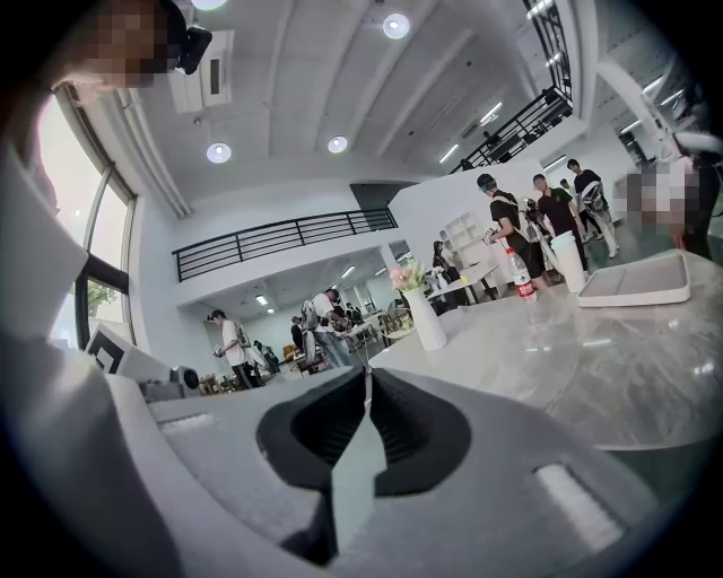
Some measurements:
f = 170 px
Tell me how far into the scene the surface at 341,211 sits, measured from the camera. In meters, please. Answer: 4.83 meters.
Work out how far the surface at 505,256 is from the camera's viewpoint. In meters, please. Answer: 3.03 meters.
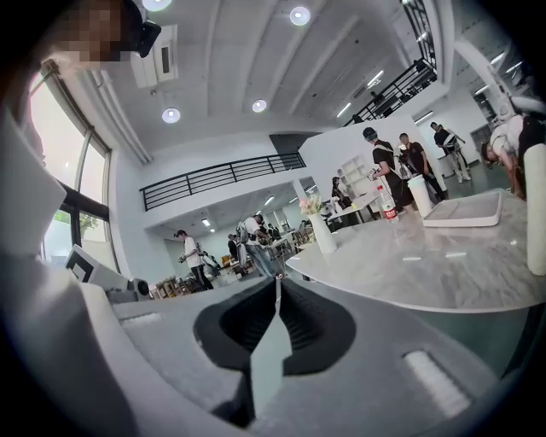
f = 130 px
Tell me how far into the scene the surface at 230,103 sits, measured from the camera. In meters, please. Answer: 4.12 meters.
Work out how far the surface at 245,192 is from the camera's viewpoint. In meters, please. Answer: 4.09 meters.
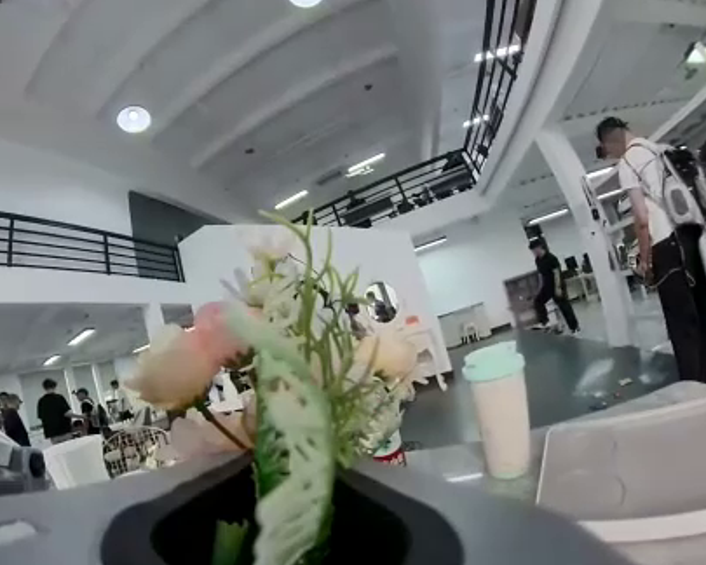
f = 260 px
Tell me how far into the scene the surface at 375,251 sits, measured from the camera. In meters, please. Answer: 3.77 meters.
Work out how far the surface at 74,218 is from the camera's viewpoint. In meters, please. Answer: 2.62 meters.
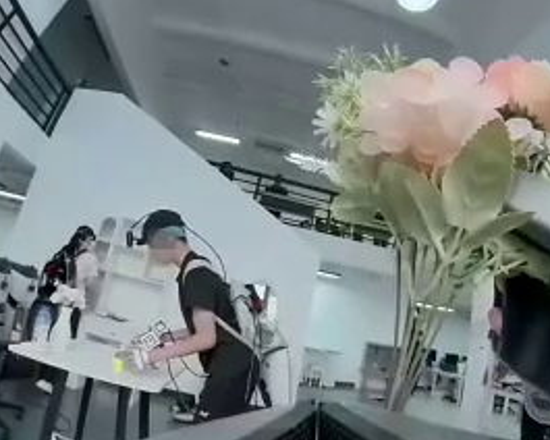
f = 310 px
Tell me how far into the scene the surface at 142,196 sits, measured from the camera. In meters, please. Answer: 3.79 meters.
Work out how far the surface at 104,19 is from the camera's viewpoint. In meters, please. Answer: 4.40 meters.
